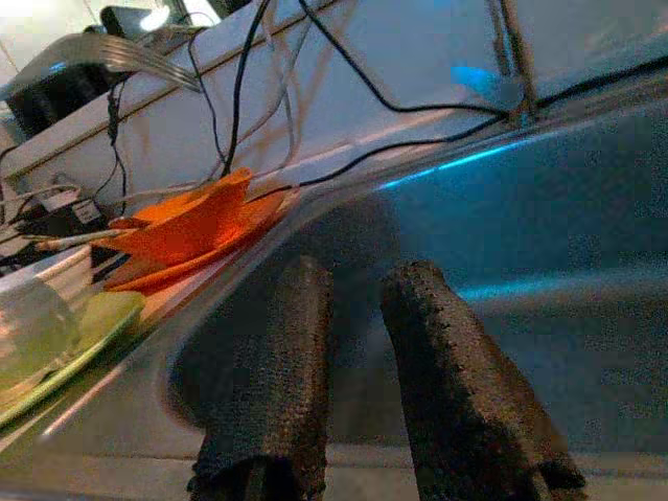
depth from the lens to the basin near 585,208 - 37.8 cm
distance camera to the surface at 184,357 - 27.2 cm
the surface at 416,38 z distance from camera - 45.2 cm
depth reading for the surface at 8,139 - 81.8 cm
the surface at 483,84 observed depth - 38.9 cm
